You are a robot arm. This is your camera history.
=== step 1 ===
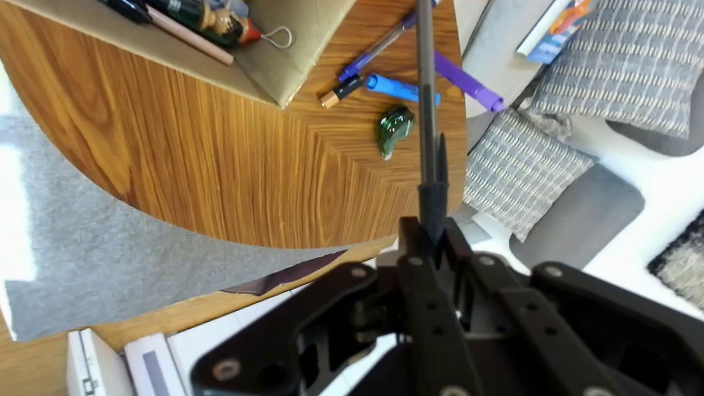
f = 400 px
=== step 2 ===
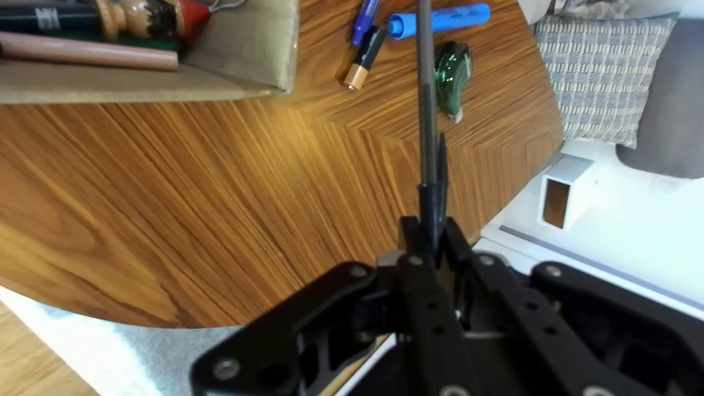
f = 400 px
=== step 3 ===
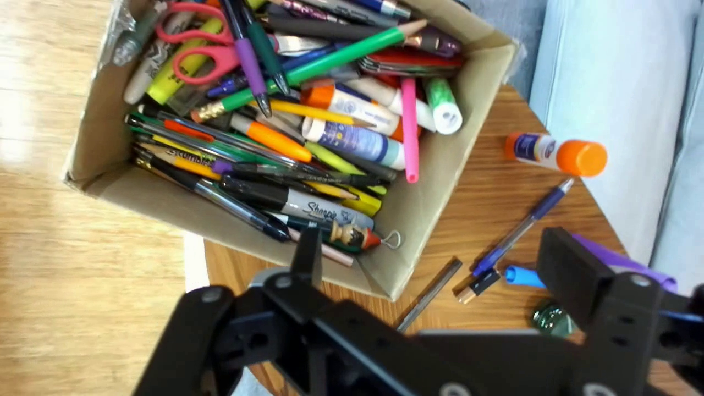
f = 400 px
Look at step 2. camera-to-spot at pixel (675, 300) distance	2122mm
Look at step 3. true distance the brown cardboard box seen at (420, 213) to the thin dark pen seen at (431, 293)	146mm
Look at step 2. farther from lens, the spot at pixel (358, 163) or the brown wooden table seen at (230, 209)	the spot at pixel (358, 163)
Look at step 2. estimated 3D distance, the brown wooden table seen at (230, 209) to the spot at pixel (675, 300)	2601mm
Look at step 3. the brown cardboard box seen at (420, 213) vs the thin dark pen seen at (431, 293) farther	the thin dark pen
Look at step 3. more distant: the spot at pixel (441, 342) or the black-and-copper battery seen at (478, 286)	the black-and-copper battery seen at (478, 286)
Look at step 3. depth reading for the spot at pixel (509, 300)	444mm
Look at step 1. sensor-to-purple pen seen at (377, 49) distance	411mm
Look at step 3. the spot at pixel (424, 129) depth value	336mm
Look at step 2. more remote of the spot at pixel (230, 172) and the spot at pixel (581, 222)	the spot at pixel (581, 222)
